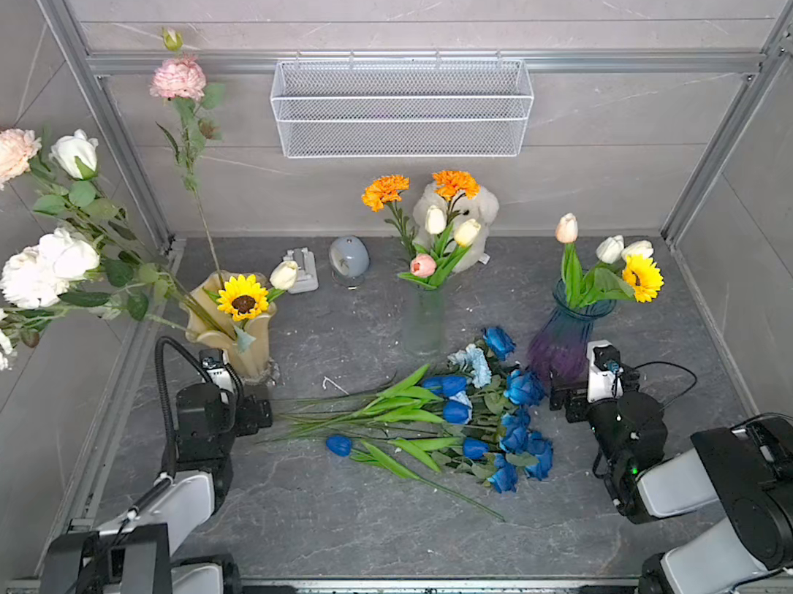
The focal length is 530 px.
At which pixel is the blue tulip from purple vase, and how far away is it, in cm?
(409, 405), 87.8 cm
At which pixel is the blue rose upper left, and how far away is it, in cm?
(396, 455), 90.2 cm
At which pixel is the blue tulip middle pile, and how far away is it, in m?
(473, 448), 0.865 m
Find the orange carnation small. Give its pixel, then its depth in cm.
(387, 189), 80.9 cm
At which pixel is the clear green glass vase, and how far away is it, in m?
(425, 308), 0.942 m
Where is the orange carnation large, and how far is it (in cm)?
(449, 183), 82.9 cm
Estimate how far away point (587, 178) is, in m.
1.131
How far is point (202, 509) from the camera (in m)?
0.617
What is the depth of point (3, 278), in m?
0.586
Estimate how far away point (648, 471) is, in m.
0.671
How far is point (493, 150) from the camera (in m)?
0.970
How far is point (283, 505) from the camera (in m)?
0.855
